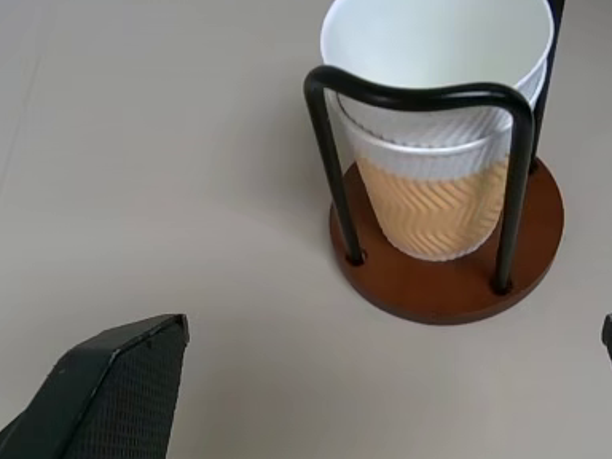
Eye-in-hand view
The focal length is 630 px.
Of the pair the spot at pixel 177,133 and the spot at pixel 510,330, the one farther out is the spot at pixel 177,133.
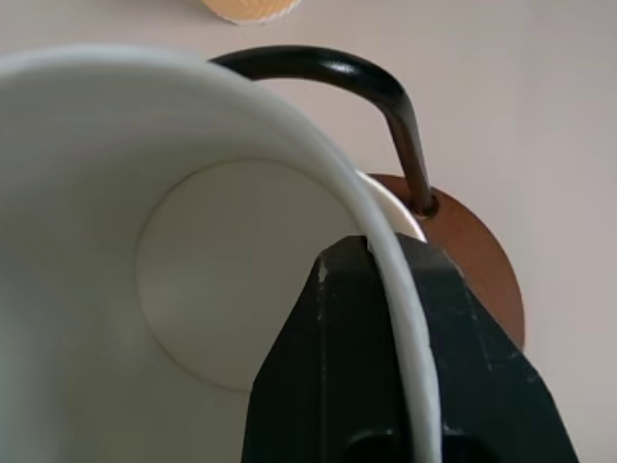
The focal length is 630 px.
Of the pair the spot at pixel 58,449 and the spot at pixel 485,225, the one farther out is the spot at pixel 485,225.
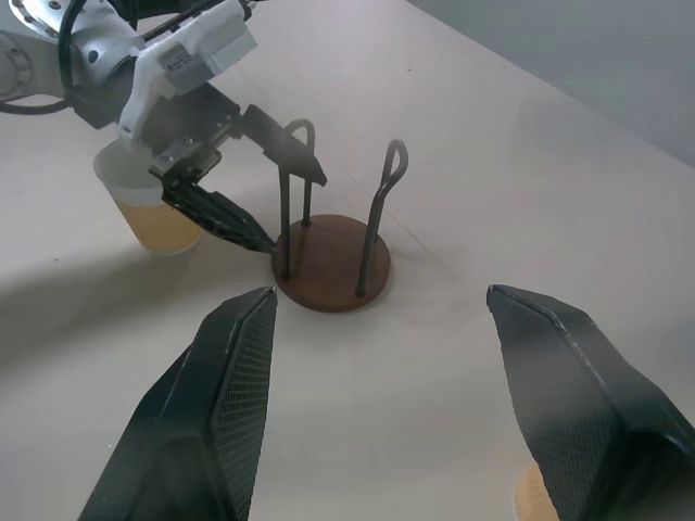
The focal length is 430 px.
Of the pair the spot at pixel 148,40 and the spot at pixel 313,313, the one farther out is the spot at pixel 313,313.
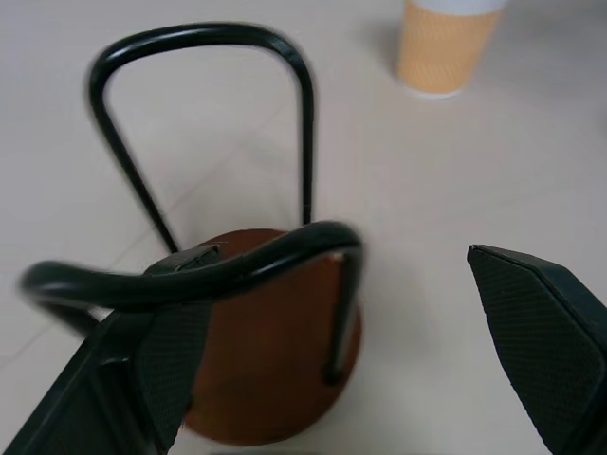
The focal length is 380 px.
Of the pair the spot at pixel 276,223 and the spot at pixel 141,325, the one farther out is the spot at pixel 276,223.
